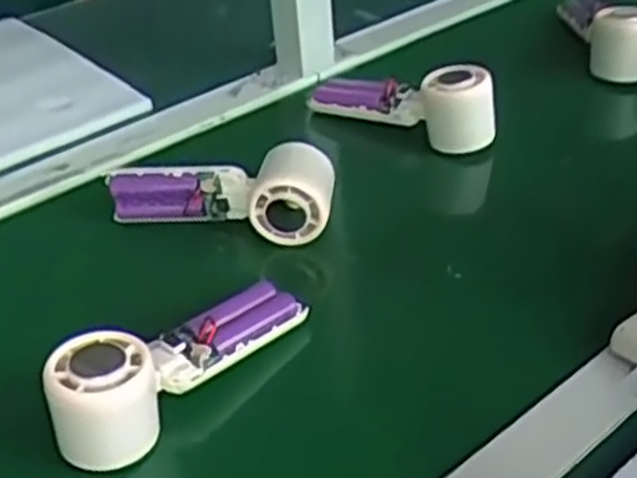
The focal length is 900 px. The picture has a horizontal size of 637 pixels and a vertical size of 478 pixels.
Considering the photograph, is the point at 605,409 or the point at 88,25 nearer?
the point at 605,409

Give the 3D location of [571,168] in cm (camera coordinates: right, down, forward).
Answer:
(22.4, -6.2, 78.8)

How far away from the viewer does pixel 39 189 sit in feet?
2.33

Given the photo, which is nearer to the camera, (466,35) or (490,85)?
(490,85)

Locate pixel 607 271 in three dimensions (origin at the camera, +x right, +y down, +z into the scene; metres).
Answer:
(0.288, 0.033, 0.885)

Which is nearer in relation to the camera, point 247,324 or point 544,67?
point 247,324

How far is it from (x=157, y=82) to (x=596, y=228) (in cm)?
51.9

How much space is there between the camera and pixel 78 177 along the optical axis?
728 millimetres

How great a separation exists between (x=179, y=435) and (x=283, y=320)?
0.302ft

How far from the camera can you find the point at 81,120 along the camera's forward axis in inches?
31.01

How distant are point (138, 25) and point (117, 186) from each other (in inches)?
14.89

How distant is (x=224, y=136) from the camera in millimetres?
784

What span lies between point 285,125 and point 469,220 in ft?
0.62

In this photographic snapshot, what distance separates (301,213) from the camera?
626 mm

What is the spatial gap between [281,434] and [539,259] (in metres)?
0.34

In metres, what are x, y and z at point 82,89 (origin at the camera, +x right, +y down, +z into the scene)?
(-0.211, -0.134, 0.816)

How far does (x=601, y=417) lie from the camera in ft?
1.63

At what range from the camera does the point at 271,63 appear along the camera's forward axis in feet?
2.84

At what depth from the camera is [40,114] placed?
32.01 inches

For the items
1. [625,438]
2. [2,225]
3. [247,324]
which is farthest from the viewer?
[2,225]

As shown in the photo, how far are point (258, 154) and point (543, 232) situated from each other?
272 millimetres

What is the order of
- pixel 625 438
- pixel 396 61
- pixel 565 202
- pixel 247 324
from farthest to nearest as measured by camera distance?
1. pixel 396 61
2. pixel 565 202
3. pixel 247 324
4. pixel 625 438

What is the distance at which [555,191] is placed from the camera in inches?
31.51
